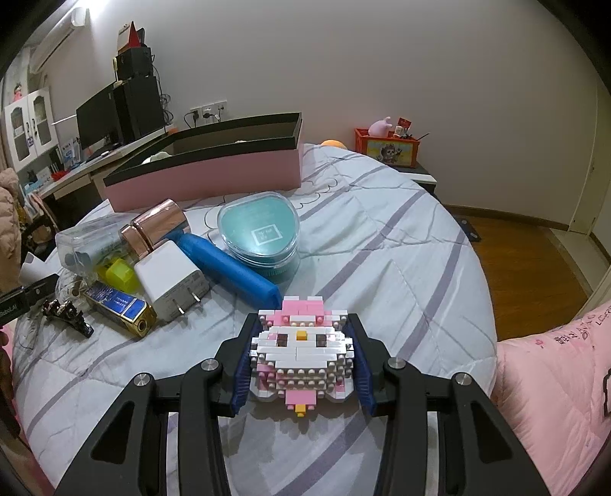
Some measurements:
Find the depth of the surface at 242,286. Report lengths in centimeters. 12.6
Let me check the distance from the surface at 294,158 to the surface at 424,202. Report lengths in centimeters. 14.0
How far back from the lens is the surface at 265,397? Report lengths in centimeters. 8.1
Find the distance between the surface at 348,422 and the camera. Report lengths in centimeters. 8.2
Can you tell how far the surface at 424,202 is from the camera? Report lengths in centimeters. 21.2
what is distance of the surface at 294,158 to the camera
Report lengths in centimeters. 22.3
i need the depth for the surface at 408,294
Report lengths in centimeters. 13.0
